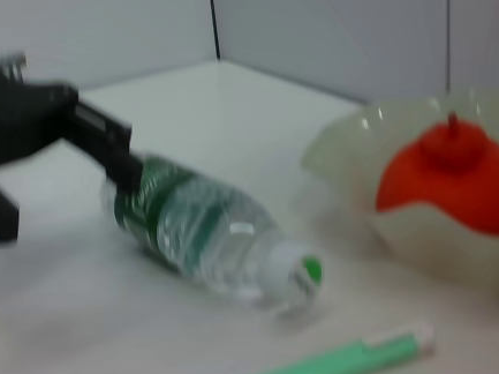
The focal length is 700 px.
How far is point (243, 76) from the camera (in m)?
0.862
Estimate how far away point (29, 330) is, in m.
0.405
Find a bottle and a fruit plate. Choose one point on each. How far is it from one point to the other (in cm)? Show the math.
Bottle: pixel (205, 229), depth ~ 40.4 cm
Fruit plate: pixel (346, 155), depth ~ 48.5 cm
Difference across the image ~ 10.7 cm
Depth difference = 48.5 - 40.4 = 8.1 cm
Total distance = sqrt(difference across the image**2 + depth difference**2) = sqrt(10.7**2 + 8.1**2) = 13.4 cm
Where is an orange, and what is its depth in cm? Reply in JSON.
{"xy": [448, 179], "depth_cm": 41.7}
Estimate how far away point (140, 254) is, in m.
0.475
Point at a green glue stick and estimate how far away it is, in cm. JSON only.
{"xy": [326, 369], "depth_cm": 33.0}
